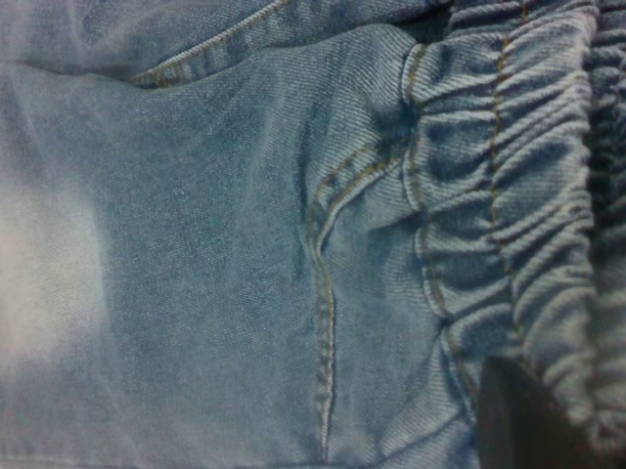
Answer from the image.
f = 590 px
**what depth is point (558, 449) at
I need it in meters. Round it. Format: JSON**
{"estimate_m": 0.09}

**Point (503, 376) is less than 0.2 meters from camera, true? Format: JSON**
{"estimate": true}

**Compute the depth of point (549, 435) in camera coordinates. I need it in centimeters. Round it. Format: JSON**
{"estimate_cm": 9}

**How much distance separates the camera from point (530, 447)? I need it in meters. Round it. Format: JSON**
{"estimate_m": 0.09}

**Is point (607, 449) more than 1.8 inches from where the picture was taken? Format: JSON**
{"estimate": true}

